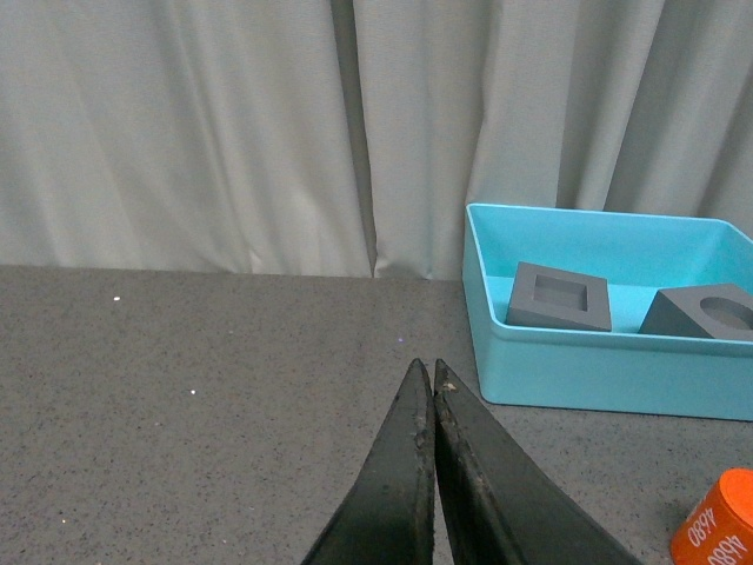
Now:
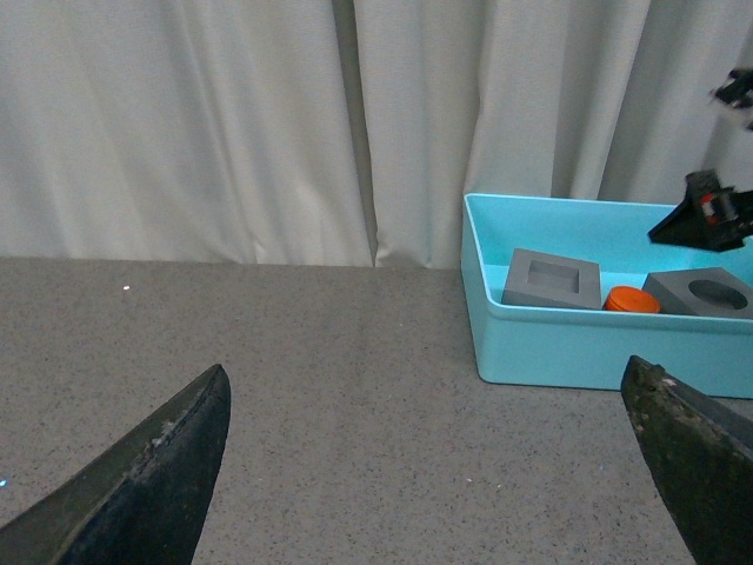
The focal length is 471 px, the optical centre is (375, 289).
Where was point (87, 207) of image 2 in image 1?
[77, 215]
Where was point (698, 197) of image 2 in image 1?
moved
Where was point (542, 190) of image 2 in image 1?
[548, 200]
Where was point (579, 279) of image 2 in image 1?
[587, 296]
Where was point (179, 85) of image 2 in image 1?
[171, 90]
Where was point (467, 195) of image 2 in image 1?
[470, 206]
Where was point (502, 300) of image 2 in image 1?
[506, 319]
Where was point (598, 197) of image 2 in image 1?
[605, 207]
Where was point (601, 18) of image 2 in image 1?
[611, 23]
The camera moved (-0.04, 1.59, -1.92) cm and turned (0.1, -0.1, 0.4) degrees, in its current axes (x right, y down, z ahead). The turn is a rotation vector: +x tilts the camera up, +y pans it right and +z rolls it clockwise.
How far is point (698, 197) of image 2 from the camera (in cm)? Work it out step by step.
In image 1: it moved, so can't triangulate
Depth by eye ≈ 41.0 cm
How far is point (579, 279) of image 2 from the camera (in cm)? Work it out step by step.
In image 1: (587, 296)
Lens distortion: small
Corrected for the turn = (587, 296) rotated by (-0.1, 0.1, -0.4) degrees = (588, 295)
Shift in y = 295 - 279 = 16 px
Pixels from centre = 295 - 289 = 6 px
Depth = (focal length × move down - pixels from centre × move ahead) / shift = (471 × 1.59 - 6 × (-1.92)) / 16 = (748.89 - (-11.52)) / 16 = 760.41 / 16 = 47.5 cm
